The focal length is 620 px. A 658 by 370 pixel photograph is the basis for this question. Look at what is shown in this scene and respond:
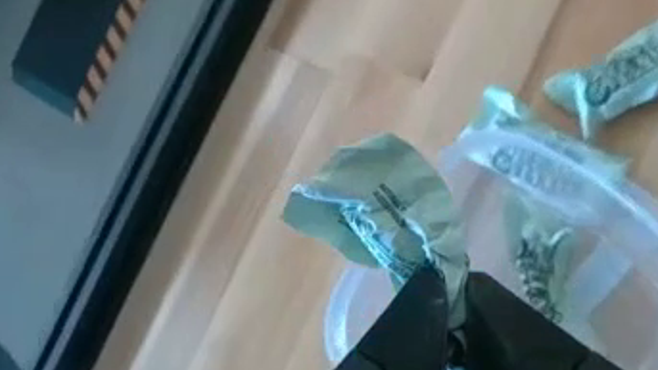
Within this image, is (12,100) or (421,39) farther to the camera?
(12,100)

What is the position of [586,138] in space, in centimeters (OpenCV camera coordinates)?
(8.3, -1.5, 19.4)

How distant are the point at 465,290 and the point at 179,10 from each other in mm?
1790

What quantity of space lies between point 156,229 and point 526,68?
18.4 cm

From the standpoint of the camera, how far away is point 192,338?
0.28 m

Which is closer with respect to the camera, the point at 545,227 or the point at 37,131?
the point at 545,227

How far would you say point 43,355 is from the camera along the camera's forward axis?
0.999 feet

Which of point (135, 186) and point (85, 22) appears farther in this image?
point (85, 22)

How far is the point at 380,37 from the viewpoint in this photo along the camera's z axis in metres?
0.26

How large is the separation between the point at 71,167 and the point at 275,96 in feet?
5.67

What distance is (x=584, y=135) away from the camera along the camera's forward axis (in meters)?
0.19

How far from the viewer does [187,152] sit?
29.8 centimetres

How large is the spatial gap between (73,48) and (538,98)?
1968 mm

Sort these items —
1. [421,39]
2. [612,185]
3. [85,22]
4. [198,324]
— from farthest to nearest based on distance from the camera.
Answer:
[85,22], [198,324], [421,39], [612,185]

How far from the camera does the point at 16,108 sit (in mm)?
2099

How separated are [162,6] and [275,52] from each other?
1.64 metres

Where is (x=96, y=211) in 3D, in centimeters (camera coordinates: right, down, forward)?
(-62.2, 7.4, 175.9)

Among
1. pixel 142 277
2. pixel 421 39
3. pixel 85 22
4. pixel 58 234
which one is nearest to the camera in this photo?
pixel 421 39

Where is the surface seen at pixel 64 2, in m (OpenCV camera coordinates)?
(-0.823, -0.572, 2.048)

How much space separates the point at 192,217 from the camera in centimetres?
29.3

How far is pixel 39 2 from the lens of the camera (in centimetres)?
215.7

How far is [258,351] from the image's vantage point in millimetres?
254

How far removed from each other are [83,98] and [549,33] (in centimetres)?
183.6
